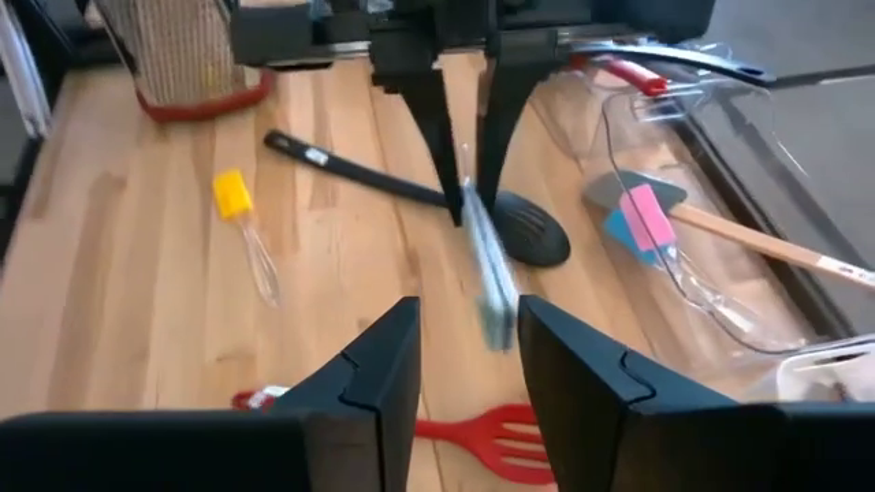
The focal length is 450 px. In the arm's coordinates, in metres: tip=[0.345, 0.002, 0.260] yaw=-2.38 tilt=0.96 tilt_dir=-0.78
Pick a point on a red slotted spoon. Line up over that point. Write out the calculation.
Red slotted spoon: pixel (475, 435)
Where the gripper would land: (462, 468)
Offset right in the image ≈ 0.009 m
Offset up in the image ≈ 0.021 m
Image right, in the arm's axes = (cos(yaw), sin(yaw)) = (cos(-2.38), sin(-2.38)) = (-0.724, -0.690)
Image up, in the arm's axes = (-sin(yaw), cos(yaw)) = (0.690, -0.724)
Move = offset right × image right + offset up × image up = 0.009 × (-0.724, -0.690) + 0.021 × (0.690, -0.724) = (0.008, -0.021) m
New position = tip + move = (0.345, 0.002) + (0.008, -0.021) = (0.353, -0.019) m
Distance to move = √(0.008² + (-0.021)²) = 0.022 m
Lined up before moving (within 0.02 m)? 0.022 ≥ 0.02, so no
